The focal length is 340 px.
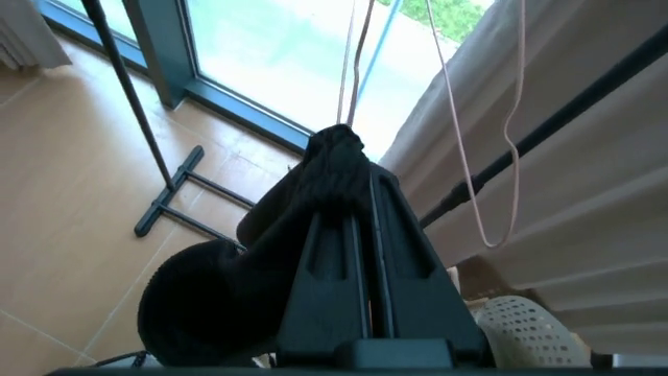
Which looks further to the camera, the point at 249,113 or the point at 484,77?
the point at 249,113

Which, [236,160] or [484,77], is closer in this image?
[484,77]

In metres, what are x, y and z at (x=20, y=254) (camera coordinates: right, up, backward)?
(-0.990, -0.206, -1.050)

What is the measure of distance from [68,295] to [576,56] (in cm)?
140.0

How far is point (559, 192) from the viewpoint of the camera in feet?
2.203

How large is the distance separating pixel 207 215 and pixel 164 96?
0.523 metres

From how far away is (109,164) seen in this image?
1233 millimetres

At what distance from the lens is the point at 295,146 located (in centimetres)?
140.1

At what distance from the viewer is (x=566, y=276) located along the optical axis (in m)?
0.864

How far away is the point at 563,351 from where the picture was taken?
99.6 cm

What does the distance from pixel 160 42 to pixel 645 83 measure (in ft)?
4.270

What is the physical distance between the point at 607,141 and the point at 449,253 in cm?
66.9

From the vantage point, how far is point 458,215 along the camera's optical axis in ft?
3.126

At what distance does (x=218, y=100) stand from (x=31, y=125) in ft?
2.216

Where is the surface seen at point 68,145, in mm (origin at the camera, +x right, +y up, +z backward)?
(-978, 161, -1227)

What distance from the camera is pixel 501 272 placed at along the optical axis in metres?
1.043

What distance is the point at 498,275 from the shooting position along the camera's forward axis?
106.4cm

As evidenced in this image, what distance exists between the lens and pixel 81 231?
1.118m

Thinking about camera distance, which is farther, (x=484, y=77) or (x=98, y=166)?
(x=98, y=166)

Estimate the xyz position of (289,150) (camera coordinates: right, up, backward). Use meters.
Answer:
(-0.182, 0.162, -1.429)

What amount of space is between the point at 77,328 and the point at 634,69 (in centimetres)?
136.8
